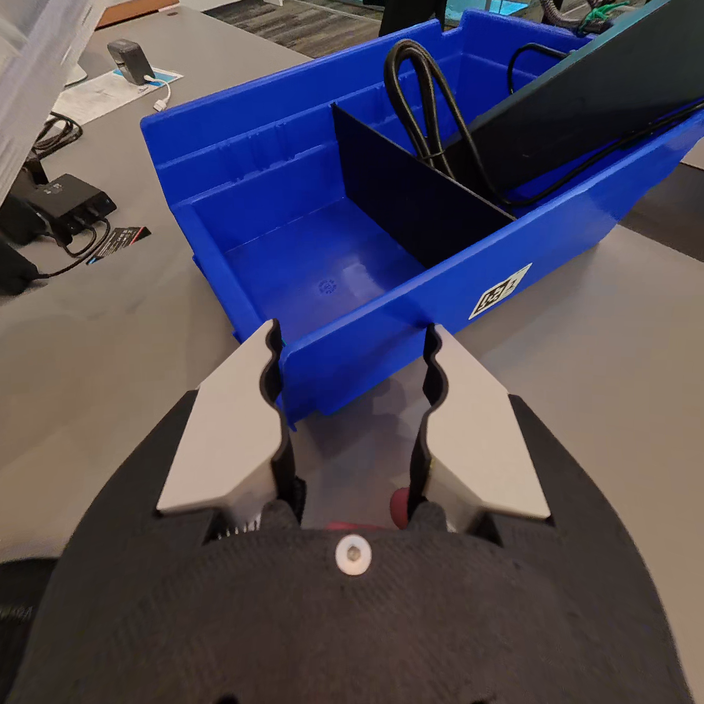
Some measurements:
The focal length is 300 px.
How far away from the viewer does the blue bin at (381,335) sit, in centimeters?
13.2 centimeters
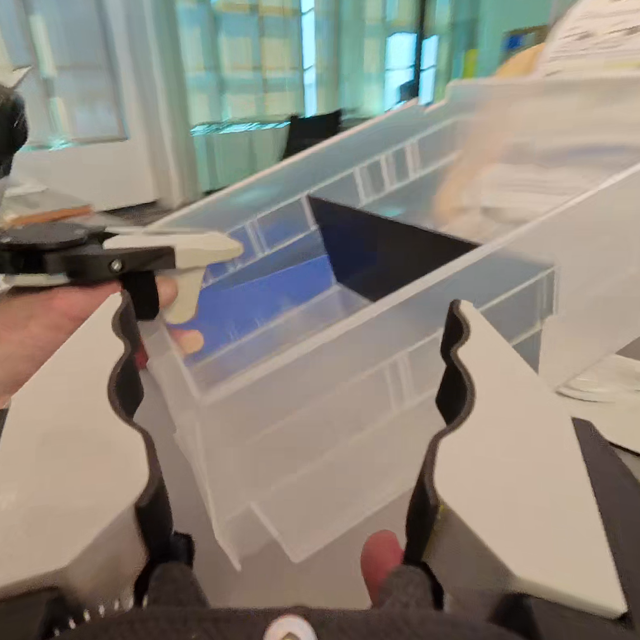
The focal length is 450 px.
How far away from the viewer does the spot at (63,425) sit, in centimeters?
7.8 centimeters
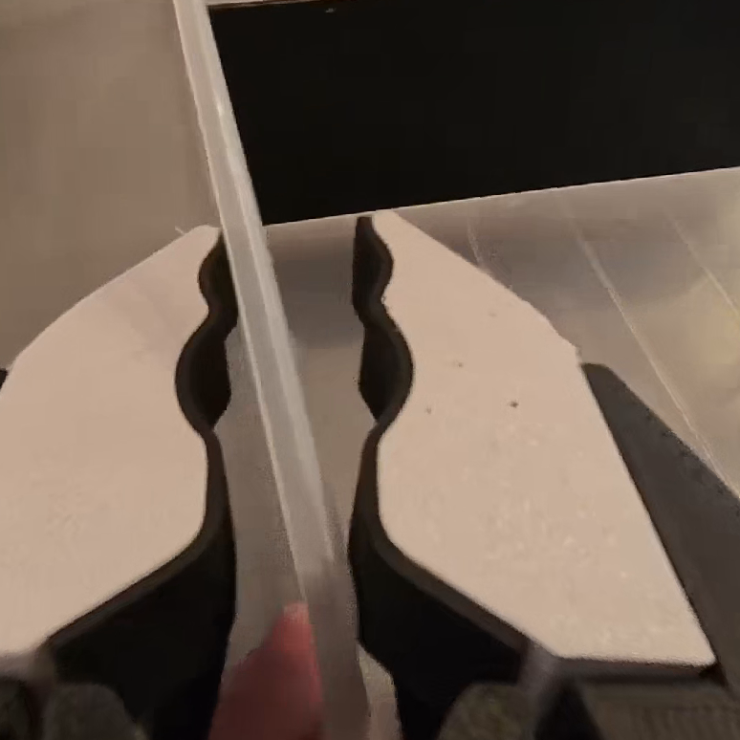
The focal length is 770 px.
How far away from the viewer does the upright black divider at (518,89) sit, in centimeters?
20.4 centimeters
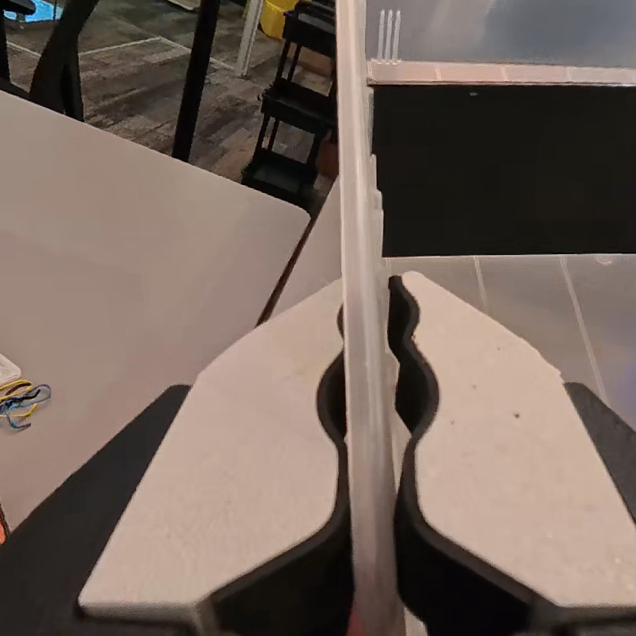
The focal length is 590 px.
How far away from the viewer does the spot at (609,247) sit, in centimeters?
21.4 centimeters
